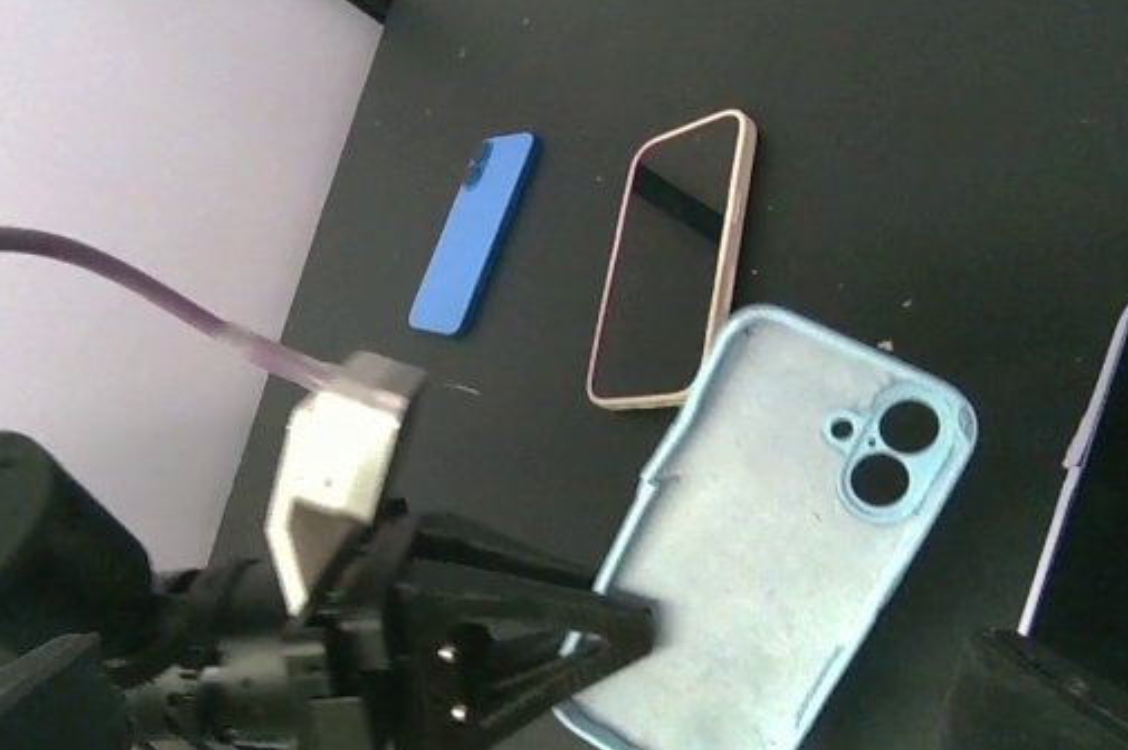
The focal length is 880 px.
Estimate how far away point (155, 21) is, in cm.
81.5
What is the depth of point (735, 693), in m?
0.27
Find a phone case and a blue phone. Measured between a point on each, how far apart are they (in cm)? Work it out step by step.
Phone case: at (769, 572), depth ≈ 25.6 cm
Blue phone: at (496, 177), depth ≈ 59.0 cm
Gap across the image ≈ 20.9 cm
Depth gap = 59.0 − 25.6 = 33.4 cm
Distance = √(gap across the image² + depth gap²) = √(20.9² + 33.4²) = 39.4 cm
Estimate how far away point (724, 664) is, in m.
0.27
